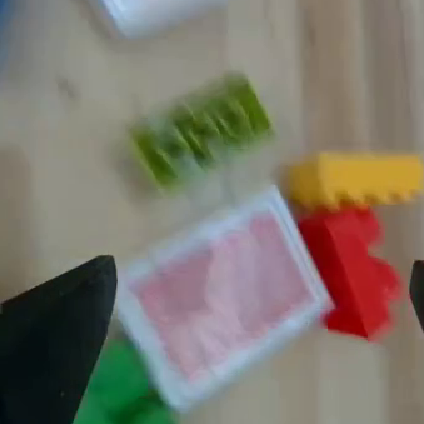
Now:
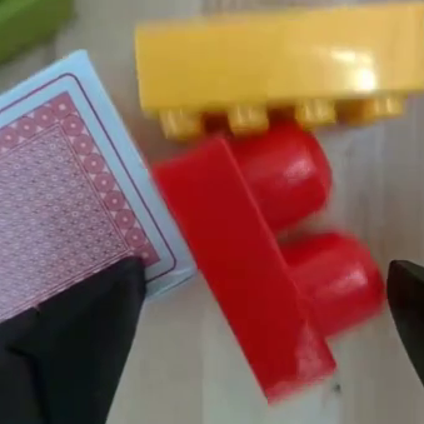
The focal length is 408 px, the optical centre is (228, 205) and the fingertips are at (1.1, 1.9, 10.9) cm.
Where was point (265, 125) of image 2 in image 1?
[363, 201]
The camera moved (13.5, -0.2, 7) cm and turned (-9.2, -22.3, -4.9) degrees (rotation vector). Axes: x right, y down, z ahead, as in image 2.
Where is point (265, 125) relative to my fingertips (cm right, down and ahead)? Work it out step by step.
In image 1: (363, 201)
Lens distortion: small
Corrected for the turn = (363, 201) rotated by (9.2, 22.3, 4.9) degrees = (585, 147)
Shift in x = 585 − 265 = 320 px
Pixels from centre = 585 − 228 = 357 px
Depth = (focal length × move right − pixels from centre × move ahead) / shift = (408 × 13.5 − 357 × 7) / 320 = (5508 − 2499) / 320 = 3009 / 320 = 9.4 cm
Right of the camera = (x − centre x) × depth / focal length = (265 − 228) × 9.4 / 408 = 0.9 cm
Down from the camera = (y − centre y) × depth / focal length = (125 − 205) × 9.4 / 408 = -1.8 cm
Offset = (right, down, depth) − fingertips = (0.9, -1.8, 9.4) − (1.1, 1.9, 10.9) = (-0.2, -3.7, -1.5) cm
Between the fingers? no
